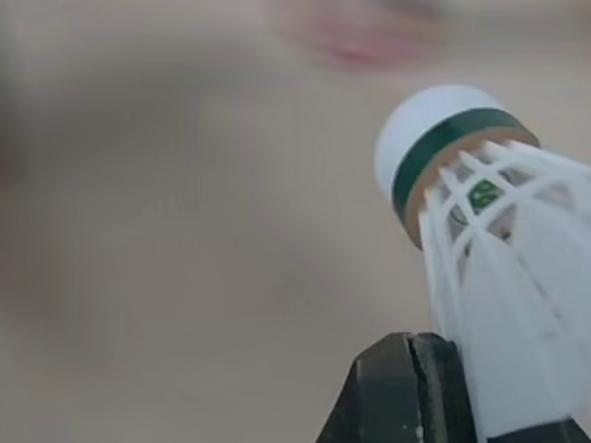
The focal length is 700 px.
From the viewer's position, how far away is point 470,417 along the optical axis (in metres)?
0.067

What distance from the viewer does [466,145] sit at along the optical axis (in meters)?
0.112

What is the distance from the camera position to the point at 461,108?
117 mm

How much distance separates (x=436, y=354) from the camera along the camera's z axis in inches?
3.07

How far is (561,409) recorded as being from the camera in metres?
0.064

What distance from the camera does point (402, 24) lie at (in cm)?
33.1

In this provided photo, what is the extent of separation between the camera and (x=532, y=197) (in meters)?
0.096

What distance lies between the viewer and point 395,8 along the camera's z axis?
32.6 cm

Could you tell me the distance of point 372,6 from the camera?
32.5 cm
